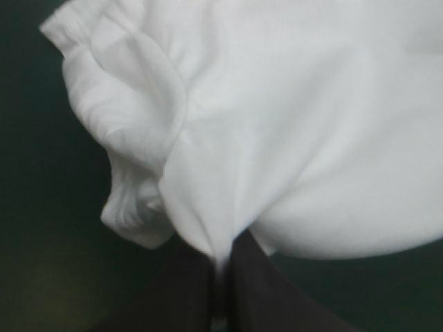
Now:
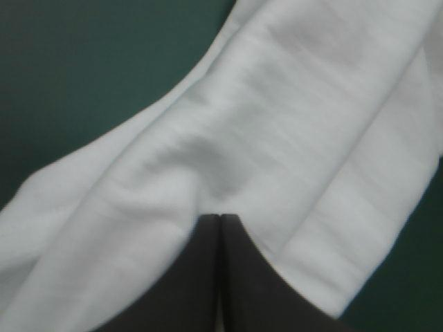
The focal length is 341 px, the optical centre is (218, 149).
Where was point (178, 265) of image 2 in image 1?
on the gripper
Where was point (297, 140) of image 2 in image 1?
out of view
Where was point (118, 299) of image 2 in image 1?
out of view
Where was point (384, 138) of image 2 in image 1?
out of view
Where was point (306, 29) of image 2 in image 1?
out of view
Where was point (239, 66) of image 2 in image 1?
out of view
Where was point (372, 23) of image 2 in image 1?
out of view
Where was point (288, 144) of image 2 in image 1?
out of view
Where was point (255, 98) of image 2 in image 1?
out of view
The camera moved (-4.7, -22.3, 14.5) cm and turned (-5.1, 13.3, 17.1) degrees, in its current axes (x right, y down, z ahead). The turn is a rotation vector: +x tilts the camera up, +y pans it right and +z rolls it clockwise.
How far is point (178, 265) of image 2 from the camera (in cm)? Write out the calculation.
Same point in image 1: it moves with the camera, so can't triangulate
Estimated depth: about 8.4 cm
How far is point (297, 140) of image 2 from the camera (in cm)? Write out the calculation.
Same point in image 1: out of view, so can't triangulate
Estimated depth: about 12.8 cm
